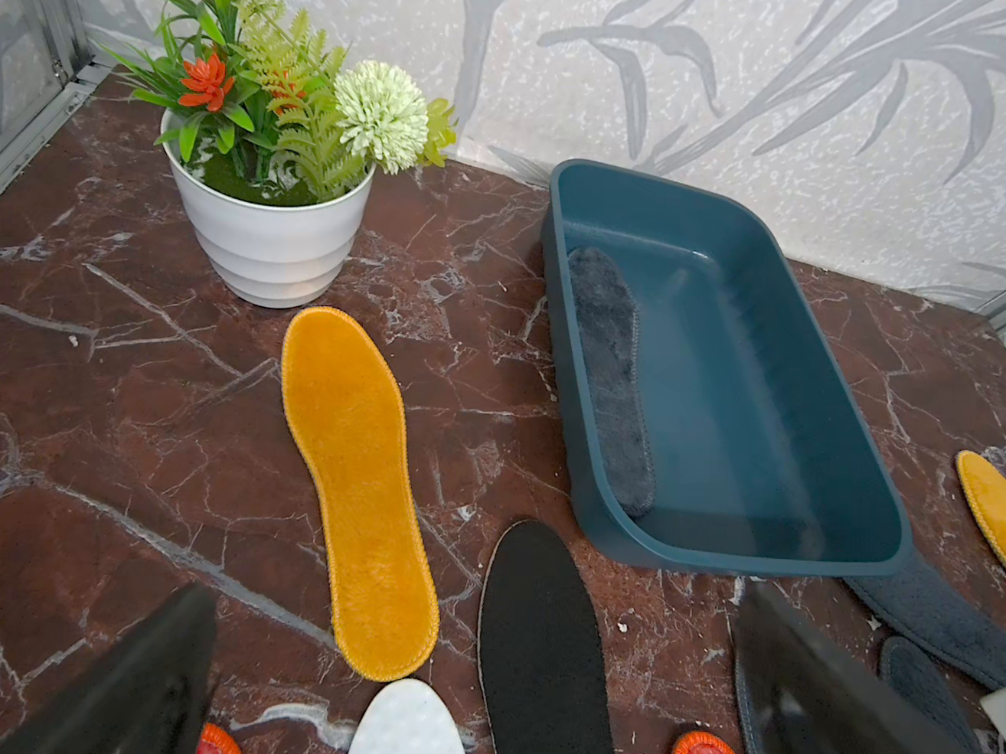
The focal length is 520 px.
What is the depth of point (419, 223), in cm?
49.2
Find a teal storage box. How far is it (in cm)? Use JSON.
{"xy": [777, 495], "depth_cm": 42.8}
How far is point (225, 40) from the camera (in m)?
0.294
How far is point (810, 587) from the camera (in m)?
0.395
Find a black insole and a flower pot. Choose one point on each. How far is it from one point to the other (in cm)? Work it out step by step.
Black insole: at (542, 671), depth ≈ 30.2 cm
Flower pot: at (277, 250), depth ≈ 32.7 cm
Offset across the image ≈ 28.7 cm
Depth offset = 32.7 − 30.2 = 2.5 cm
Distance = √(offset across the image² + depth offset²) = √(28.7² + 2.5²) = 28.8 cm
